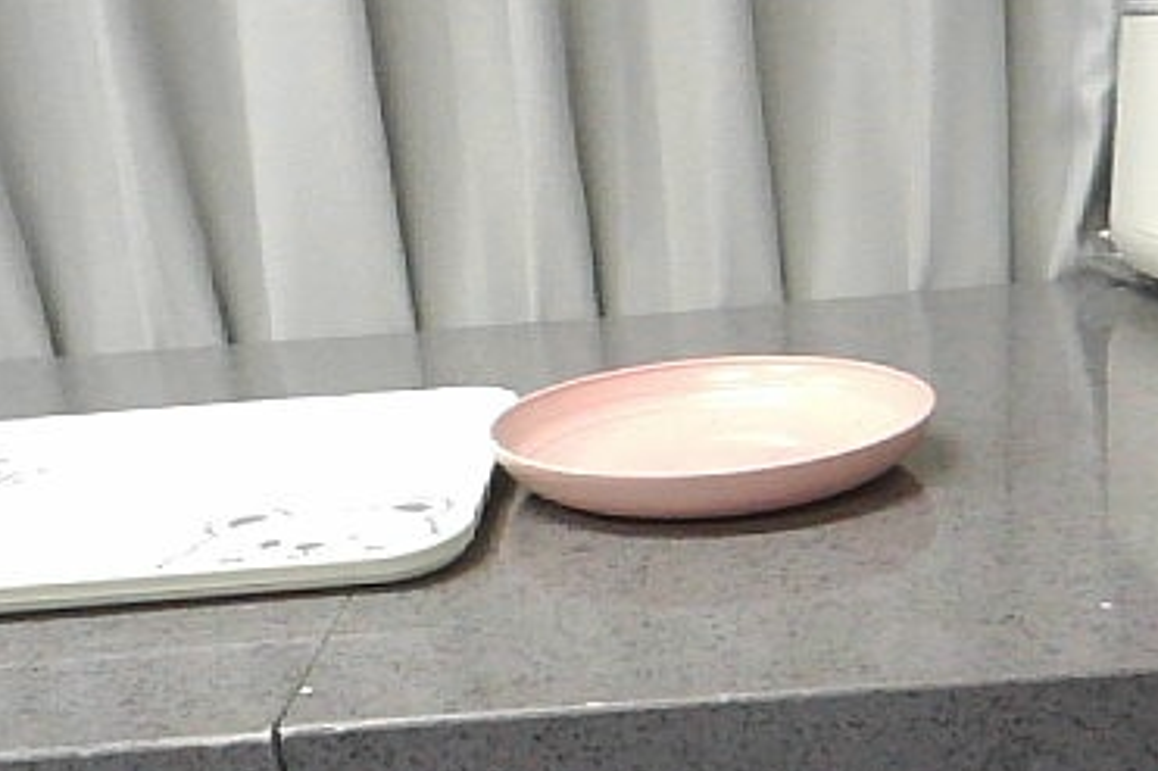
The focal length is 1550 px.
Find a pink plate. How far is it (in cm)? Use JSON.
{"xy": [703, 438], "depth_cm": 72.2}
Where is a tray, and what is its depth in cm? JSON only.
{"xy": [323, 491], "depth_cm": 69.1}
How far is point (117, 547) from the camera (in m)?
0.64
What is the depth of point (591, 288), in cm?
107.1
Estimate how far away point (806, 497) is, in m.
0.61
